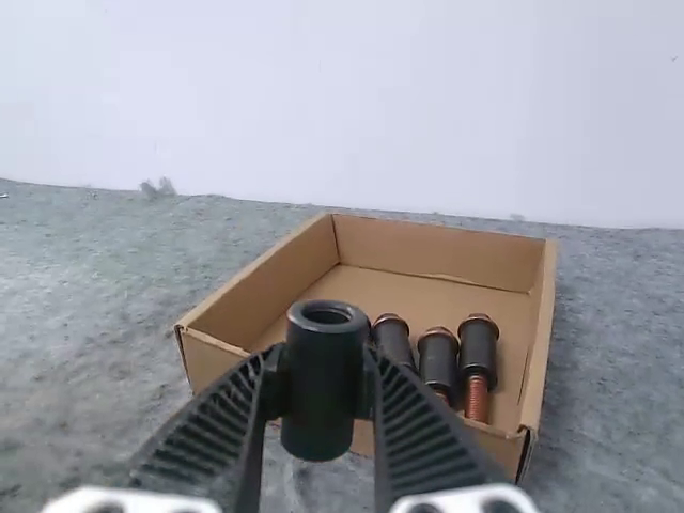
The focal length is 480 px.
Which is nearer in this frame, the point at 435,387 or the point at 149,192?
the point at 435,387

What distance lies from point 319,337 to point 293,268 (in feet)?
0.618

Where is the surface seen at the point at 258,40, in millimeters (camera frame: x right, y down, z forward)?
(-81, -186, 415)

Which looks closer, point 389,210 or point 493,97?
point 493,97

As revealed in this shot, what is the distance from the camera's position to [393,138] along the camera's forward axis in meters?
0.415

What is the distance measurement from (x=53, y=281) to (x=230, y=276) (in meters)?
0.129

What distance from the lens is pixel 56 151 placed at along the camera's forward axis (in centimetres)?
54.5

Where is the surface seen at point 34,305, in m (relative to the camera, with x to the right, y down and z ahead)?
(-0.212, 0.032, 0.322)

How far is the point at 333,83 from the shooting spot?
0.411m

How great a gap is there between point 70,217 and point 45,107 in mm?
147

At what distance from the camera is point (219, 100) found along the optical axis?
0.452m

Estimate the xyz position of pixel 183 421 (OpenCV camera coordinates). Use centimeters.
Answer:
(-3.1, 3.0, 8.9)

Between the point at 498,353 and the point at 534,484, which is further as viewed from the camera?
the point at 498,353

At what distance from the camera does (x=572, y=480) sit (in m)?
0.189

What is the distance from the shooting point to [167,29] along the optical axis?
1.432 ft

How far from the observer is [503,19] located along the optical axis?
0.350 meters

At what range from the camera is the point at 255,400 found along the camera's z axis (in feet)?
0.318

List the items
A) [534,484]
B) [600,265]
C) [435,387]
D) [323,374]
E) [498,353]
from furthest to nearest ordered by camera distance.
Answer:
[600,265]
[498,353]
[435,387]
[534,484]
[323,374]

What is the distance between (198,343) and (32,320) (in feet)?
0.530

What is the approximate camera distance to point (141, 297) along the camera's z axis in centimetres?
32.4

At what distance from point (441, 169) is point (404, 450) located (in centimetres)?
35.2

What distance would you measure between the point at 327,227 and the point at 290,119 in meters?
0.160

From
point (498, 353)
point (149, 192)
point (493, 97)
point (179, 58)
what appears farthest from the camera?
point (149, 192)
